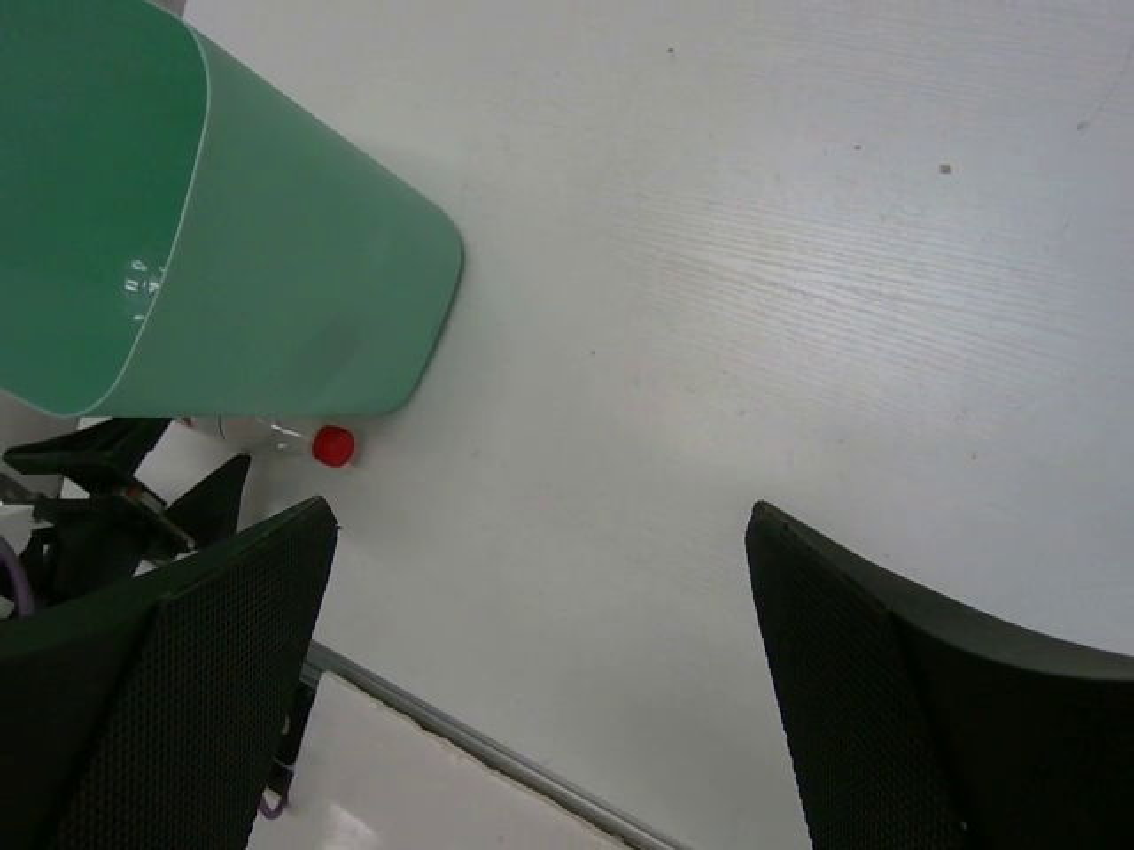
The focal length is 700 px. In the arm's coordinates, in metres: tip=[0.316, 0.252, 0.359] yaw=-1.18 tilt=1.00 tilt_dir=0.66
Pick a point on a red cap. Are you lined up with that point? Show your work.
Red cap: at (332, 445)
Going straight down, the gripper lands at: (749, 488)
Gap right in the image ≈ -0.314 m
Gap up in the image ≈ 0.029 m
Image right, in the arm's axes = (cos(yaw), sin(yaw)) = (cos(-1.18), sin(-1.18)) = (0.381, -0.925)
Image up, in the arm's axes = (-sin(yaw), cos(yaw)) = (0.925, 0.381)
Move = gap right × image right + gap up × image up = -0.314 × (0.381, -0.925) + 0.029 × (0.925, 0.381) = (-0.093, 0.301) m
Goal = tip + move = (0.316, 0.252) + (-0.093, 0.301) = (0.223, 0.553) m
Distance to move = √((-0.093)² + 0.301²) = 0.315 m
Lined up (within 0.02 m)? 0.315 ≥ 0.02, so no
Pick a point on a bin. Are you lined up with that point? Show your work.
Bin: at (266, 301)
Going straight down, the gripper lands at: (749, 488)
Gap right in the image ≈ -0.224 m
Gap up in the image ≈ 0.098 m
Image right, in the arm's axes = (cos(yaw), sin(yaw)) = (cos(-1.18), sin(-1.18)) = (0.381, -0.925)
Image up, in the arm's axes = (-sin(yaw), cos(yaw)) = (0.925, 0.381)
Move = gap right × image right + gap up × image up = -0.224 × (0.381, -0.925) + 0.098 × (0.925, 0.381) = (0.005, 0.245) m
Goal = tip + move = (0.316, 0.252) + (0.005, 0.245) = (0.321, 0.497) m
Distance to move = √(0.005² + 0.245²) = 0.245 m
Lined up (within 0.02 m)? 0.245 ≥ 0.02, so no
